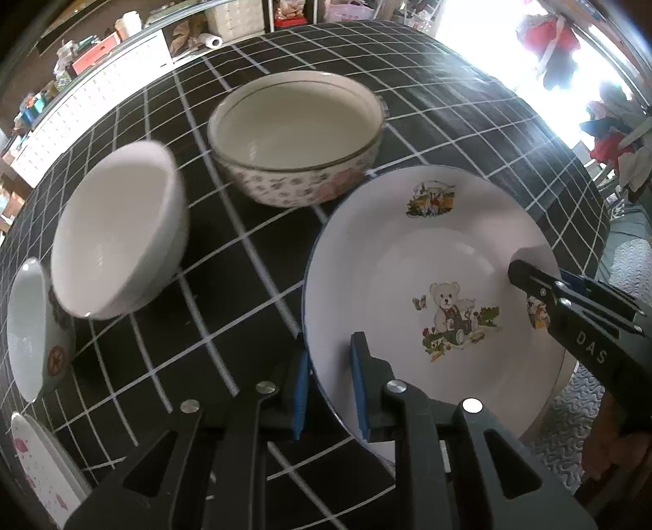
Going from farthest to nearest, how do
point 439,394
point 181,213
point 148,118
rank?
point 148,118 → point 439,394 → point 181,213

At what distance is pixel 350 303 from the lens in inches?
4.80

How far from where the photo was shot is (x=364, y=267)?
0.426 feet

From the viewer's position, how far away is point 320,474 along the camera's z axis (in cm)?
9.7

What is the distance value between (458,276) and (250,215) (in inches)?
5.16

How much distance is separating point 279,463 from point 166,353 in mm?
84

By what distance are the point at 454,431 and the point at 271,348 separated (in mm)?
89

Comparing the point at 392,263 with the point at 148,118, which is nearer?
the point at 392,263

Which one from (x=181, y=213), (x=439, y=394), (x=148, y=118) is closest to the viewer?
(x=181, y=213)

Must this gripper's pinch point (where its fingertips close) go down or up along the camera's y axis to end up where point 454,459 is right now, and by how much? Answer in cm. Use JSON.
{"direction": "down", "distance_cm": 2.1}

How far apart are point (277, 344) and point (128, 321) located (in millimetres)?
98

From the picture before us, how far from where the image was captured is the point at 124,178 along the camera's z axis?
94mm

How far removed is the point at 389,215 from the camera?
0.13 meters

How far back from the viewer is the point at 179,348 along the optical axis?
4.40 inches

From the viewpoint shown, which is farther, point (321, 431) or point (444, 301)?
point (444, 301)

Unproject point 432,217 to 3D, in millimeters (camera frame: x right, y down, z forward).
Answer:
(63, -33, 140)

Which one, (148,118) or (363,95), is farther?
(148,118)

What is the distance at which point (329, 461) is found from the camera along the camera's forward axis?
0.10 meters

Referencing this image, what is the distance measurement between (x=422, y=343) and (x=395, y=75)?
25.1cm

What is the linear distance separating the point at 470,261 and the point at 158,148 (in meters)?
0.20

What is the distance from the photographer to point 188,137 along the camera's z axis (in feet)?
0.51

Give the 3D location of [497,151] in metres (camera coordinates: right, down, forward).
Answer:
(0.149, -0.107, 0.165)

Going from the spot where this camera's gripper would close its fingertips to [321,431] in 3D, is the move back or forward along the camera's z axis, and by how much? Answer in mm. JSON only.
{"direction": "back", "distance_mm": 25}

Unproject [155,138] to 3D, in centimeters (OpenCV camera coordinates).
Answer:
(-15.4, -11.8, 15.6)

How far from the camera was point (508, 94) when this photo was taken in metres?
0.21

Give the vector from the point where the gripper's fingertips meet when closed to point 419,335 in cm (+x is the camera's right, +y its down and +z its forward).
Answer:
(5.0, 0.1, 0.0)

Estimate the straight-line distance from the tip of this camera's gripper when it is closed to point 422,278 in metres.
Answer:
0.06
